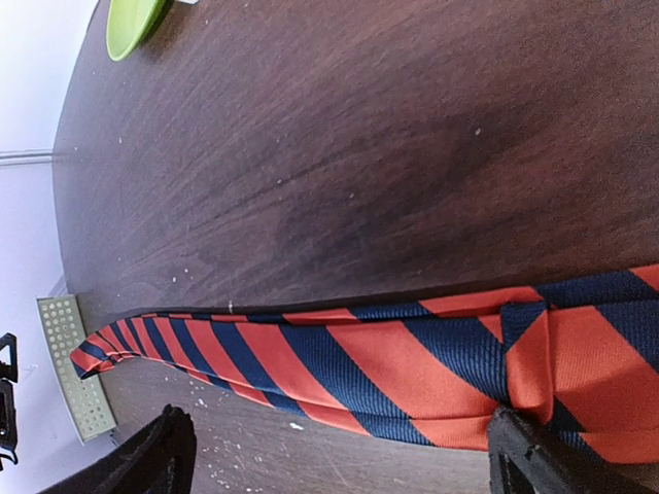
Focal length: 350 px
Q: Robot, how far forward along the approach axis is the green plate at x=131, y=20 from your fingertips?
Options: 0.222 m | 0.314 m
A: 0.222 m
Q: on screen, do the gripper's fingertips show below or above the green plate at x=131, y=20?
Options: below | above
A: below
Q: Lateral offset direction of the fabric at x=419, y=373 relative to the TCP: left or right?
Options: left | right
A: right
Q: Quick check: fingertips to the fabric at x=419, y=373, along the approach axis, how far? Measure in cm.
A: 1.3 cm
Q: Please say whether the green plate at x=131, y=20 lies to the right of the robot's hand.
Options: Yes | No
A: No
